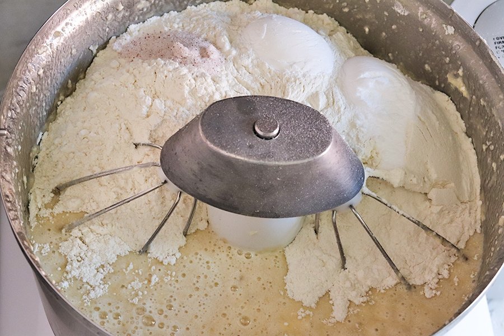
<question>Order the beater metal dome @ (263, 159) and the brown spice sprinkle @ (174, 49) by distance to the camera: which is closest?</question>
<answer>The beater metal dome.</answer>
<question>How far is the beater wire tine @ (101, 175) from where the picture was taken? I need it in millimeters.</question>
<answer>465 millimeters.</answer>
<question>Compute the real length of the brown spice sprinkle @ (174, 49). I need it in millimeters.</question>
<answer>60 millimeters.</answer>
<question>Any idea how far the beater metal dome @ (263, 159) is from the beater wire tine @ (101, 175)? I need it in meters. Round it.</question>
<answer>0.11 meters.</answer>
